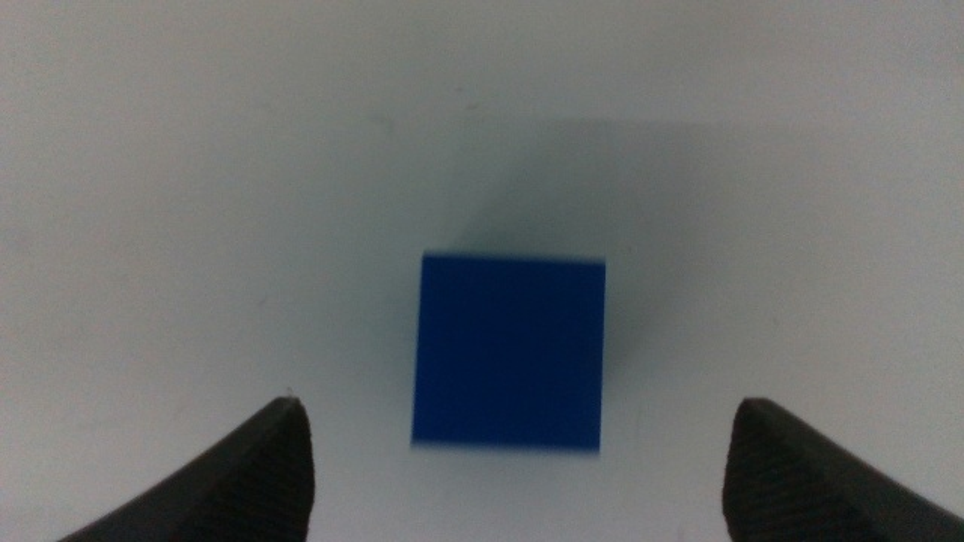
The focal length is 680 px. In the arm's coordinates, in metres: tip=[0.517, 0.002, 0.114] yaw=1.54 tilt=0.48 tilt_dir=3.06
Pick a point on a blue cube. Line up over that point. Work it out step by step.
Blue cube: pixel (509, 310)
Spot straight below the gripper: (498, 428)
Gap right in the image ≈ 0.003 m
Gap up in the image ≈ 0.030 m
Image right, in the arm's axes = (cos(yaw), sin(yaw)) = (cos(1.54), sin(1.54)) = (0.031, 1.000)
Image up, in the arm's axes = (-sin(yaw), cos(yaw)) = (-1.000, 0.031)
Move = gap right · image right + gap up · image up = 0.003 · (0.031, 1.000) + 0.030 · (-1.000, 0.031) = (-0.030, 0.004) m
Goal = tip + move = (0.517, 0.002) + (-0.030, 0.004) = (0.487, 0.006) m
Distance to move = √((-0.030)² + 0.004²) = 0.030 m
Already lined up (within 0.02 m)? 0.030 ≥ 0.02, so no
